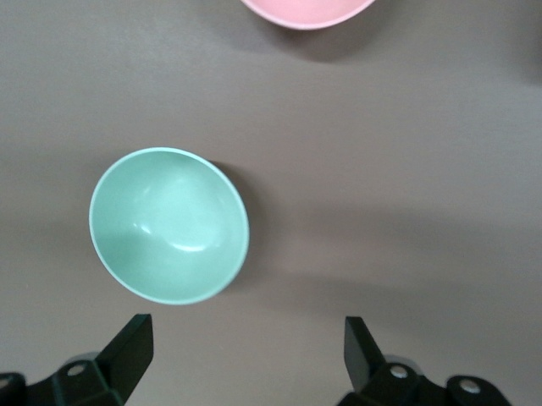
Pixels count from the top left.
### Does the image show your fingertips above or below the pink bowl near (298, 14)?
The fingertips appear below the pink bowl near (298, 14) in the image.

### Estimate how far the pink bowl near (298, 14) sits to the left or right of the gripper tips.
Should be 3.2 centimeters right.

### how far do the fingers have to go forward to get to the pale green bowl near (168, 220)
Around 16.2 centimeters to go.

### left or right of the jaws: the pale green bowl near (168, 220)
That's left.

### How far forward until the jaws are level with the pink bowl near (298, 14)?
Close to 12.1 centimeters.

